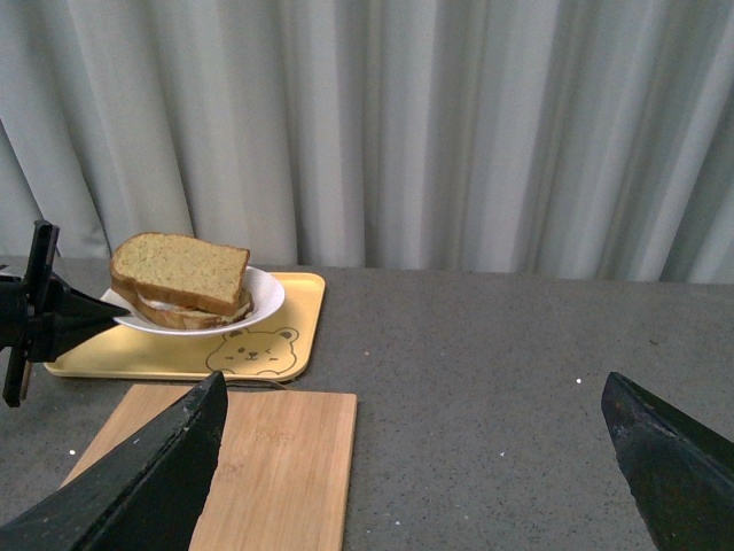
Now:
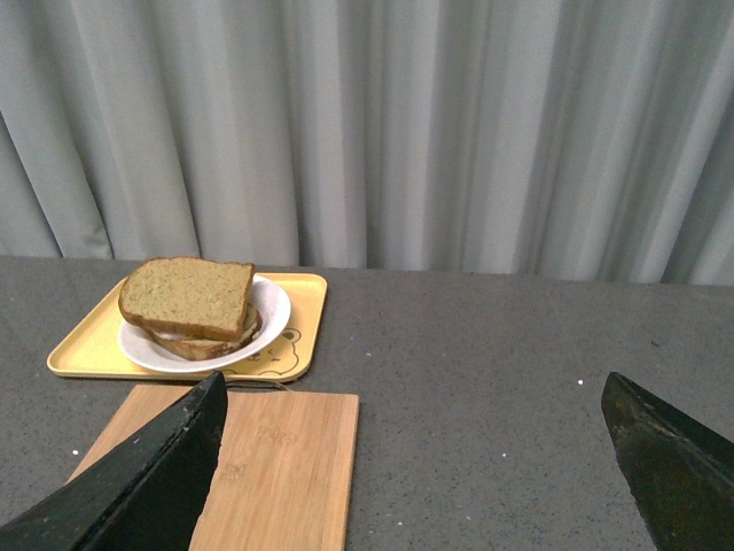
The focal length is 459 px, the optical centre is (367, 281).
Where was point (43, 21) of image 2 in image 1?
[39, 19]
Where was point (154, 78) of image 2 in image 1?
[151, 77]
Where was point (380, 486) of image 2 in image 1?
[377, 485]
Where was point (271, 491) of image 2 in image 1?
[268, 491]
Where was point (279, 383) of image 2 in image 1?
[277, 383]
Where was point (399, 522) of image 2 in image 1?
[397, 522]
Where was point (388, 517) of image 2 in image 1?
[385, 516]
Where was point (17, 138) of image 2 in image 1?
[14, 137]
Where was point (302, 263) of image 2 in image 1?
[300, 262]
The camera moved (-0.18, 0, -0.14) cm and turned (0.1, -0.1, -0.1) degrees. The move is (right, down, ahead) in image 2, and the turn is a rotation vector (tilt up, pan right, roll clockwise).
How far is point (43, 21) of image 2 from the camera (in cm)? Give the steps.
Match in image 1: (39, 19)
Lens distortion: small
Without the rotation = (39, 19) rotated by (-0.1, 0.1, 0.1) degrees = (41, 20)
Shift in x = 41 − 43 = -2 px, too small to triangulate
Depth by eye ≈ 57.8 cm
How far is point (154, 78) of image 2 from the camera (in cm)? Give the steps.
Match in image 1: (151, 77)
Lens distortion: small
Without the rotation = (151, 77) rotated by (-0.1, 0.1, 0.1) degrees = (152, 78)
Shift in x = 152 − 154 = -2 px, too small to triangulate
Depth by eye ≈ 59.4 cm
